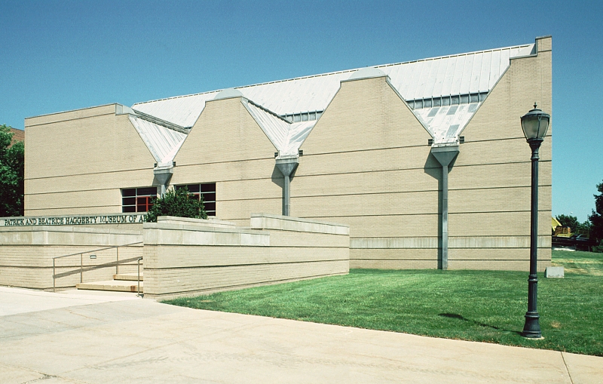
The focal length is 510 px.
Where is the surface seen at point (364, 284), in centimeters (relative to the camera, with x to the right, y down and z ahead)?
(211, 312, 1712)

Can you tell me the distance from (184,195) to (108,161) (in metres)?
11.5

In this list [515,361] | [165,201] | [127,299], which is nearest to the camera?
[515,361]

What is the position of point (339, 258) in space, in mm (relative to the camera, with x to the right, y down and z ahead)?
(1866, 3252, 24984)

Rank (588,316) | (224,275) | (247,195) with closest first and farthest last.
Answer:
(588,316) → (224,275) → (247,195)

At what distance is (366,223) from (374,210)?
33.8 inches

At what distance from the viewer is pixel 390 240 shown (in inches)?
1071

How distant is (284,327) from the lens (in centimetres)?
969

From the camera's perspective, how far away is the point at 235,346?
8047 millimetres

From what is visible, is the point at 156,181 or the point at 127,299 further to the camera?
the point at 156,181

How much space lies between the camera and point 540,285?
17297 mm

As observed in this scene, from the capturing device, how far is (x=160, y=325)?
9695 millimetres

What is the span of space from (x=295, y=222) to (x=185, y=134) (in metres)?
20.7

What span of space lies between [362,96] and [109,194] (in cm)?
1787

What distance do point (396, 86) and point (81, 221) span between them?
22.0 meters

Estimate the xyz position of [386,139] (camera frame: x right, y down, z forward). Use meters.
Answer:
(4.57, -2.84, 27.45)

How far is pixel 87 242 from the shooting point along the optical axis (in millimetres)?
16953

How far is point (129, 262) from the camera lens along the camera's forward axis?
18.6 metres

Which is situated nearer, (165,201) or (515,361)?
(515,361)

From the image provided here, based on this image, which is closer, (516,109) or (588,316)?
(588,316)

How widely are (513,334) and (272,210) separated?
21.5m

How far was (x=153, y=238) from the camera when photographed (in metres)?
13.3

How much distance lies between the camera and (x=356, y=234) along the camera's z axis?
2794 cm
